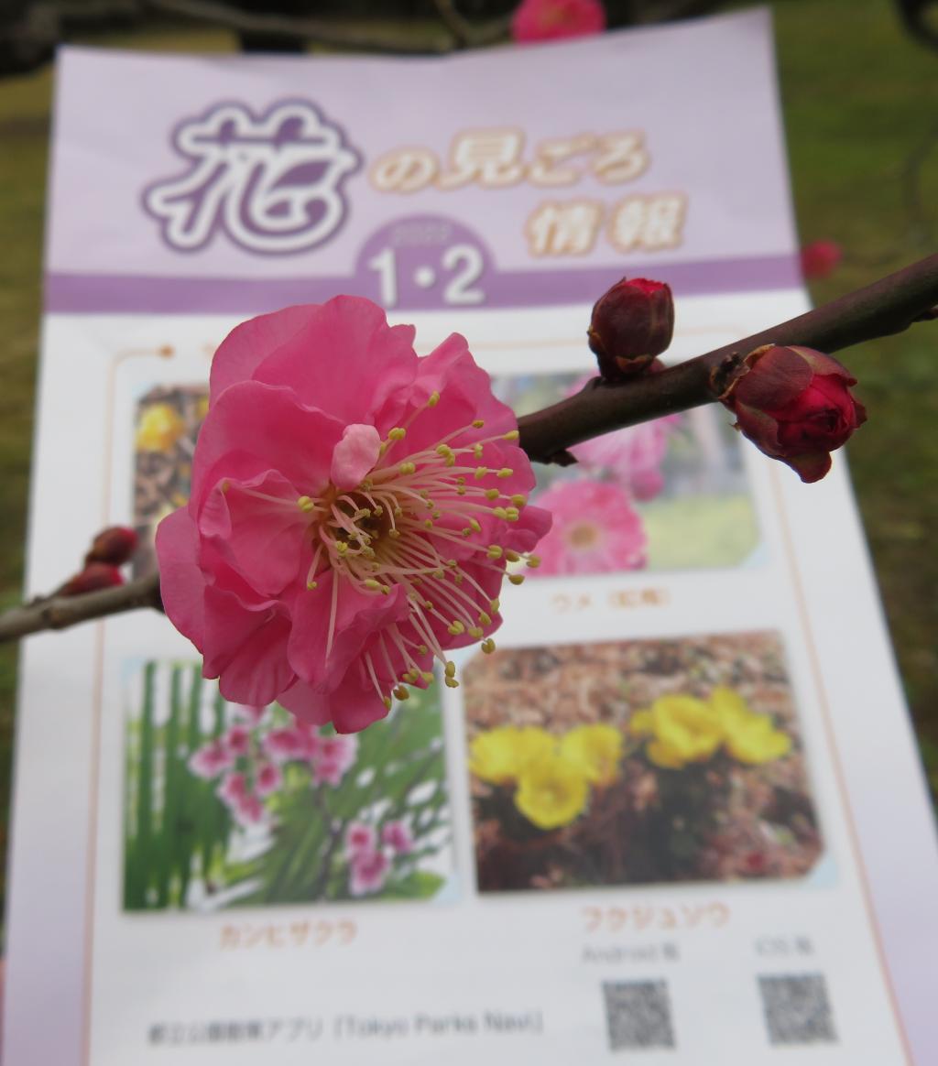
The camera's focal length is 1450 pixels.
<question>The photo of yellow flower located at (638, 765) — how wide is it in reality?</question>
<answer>The span of the photo of yellow flower located at (638, 765) from edge to edge is 3.5 cm.</answer>
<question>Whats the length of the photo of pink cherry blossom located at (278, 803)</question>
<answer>The overall length of the photo of pink cherry blossom located at (278, 803) works out to 3.4 cm.</answer>
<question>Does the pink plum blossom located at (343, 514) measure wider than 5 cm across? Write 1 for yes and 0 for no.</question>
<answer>0</answer>
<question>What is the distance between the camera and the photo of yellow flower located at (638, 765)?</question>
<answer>The estimated depth of the photo of yellow flower located at (638, 765) from the camera is 15.3 cm.</answer>
